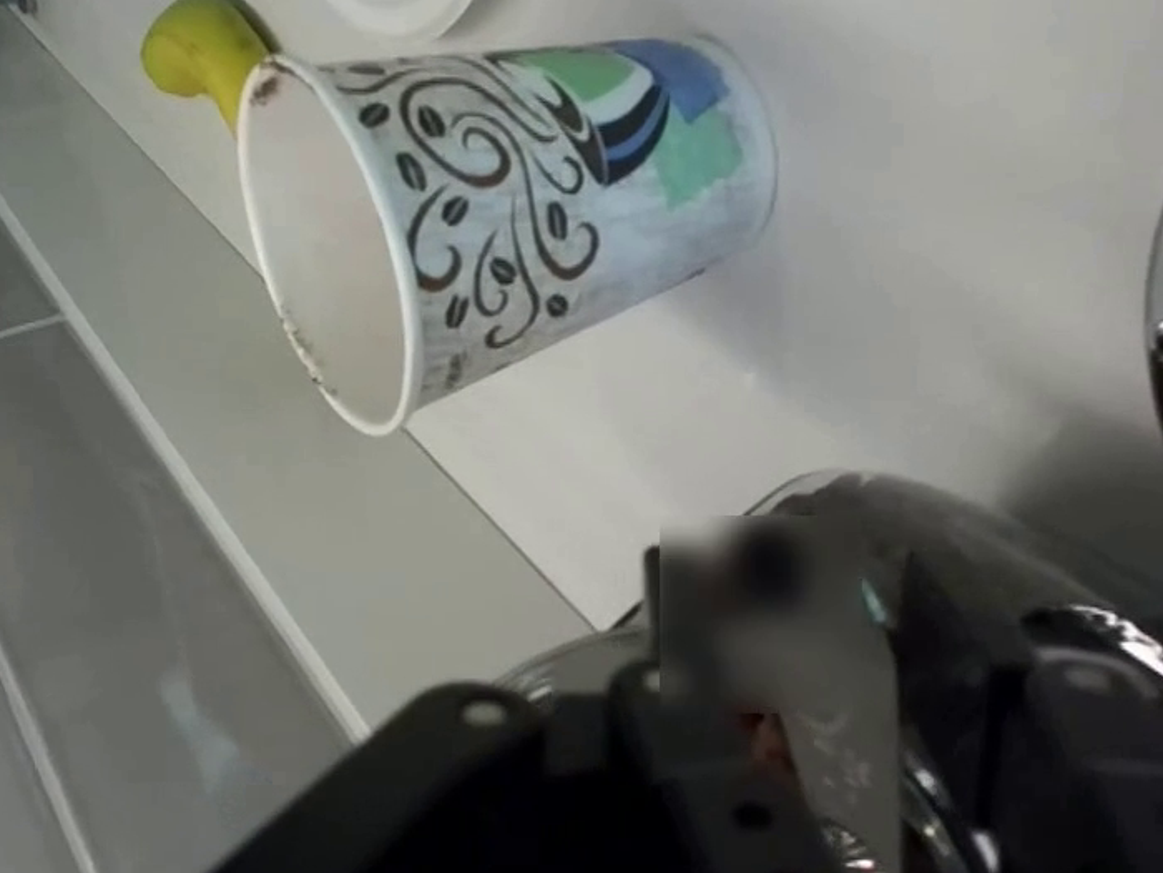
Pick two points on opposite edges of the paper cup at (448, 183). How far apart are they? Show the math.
Actual size ~ 12.8 cm
Opposite edges: (264, 278), (715, 46)
Size in pixels = sqrt((715 - 264)**2 + (278 - 46)**2) = 507 px
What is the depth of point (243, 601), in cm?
51.1
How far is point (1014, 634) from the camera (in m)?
0.14
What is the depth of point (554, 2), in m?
0.36
